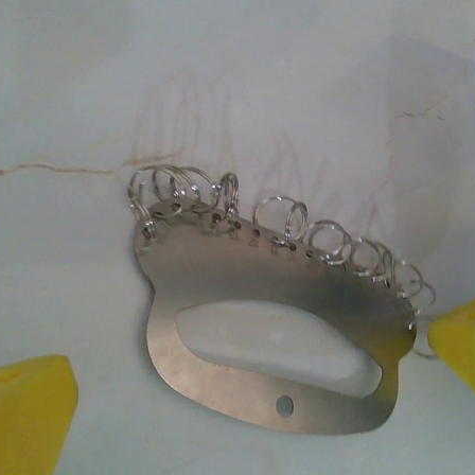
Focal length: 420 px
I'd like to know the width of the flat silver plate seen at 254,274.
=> 7.9 centimeters
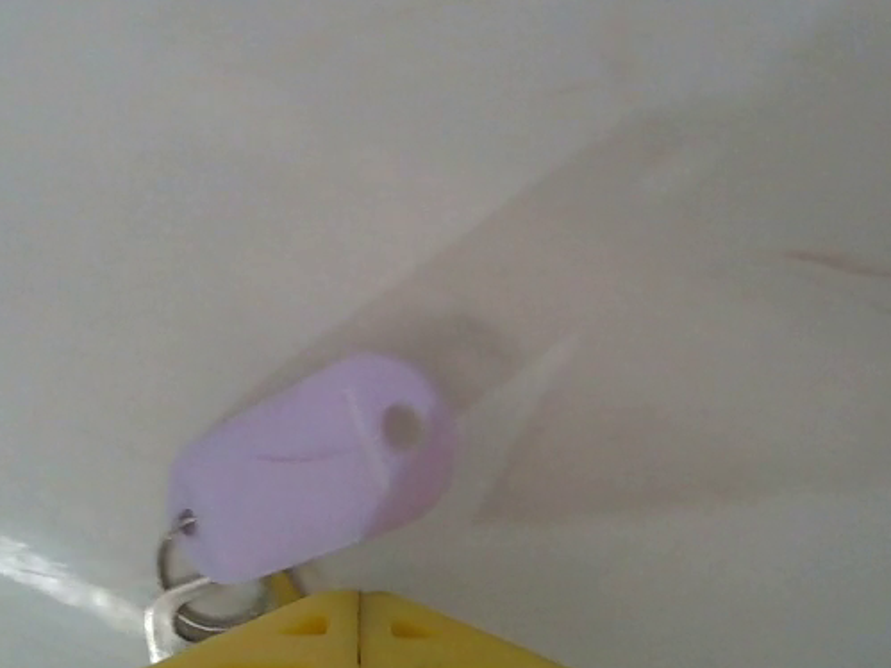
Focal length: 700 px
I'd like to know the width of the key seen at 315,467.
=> 2.5 centimeters
